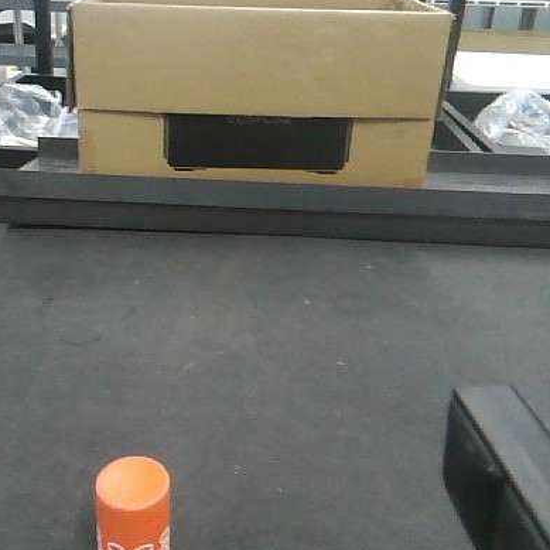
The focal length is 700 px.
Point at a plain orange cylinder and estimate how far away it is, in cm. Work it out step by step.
Location: (132, 484)
Opposite edges: (96, 529), (168, 528)
Span in the image = sqrt((168 - 96)^2 + (529 - 528)^2) = 72 px
Physical span ≈ 4.3 cm
Distance from the camera = focal length * physical span / span in the image = 700 * 4.3 / 72 = 41.8 cm
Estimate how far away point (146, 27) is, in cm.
82.7
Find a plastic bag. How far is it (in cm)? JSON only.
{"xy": [521, 119], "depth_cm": 158.5}
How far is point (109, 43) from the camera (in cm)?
83.5
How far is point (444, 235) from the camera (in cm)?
90.3
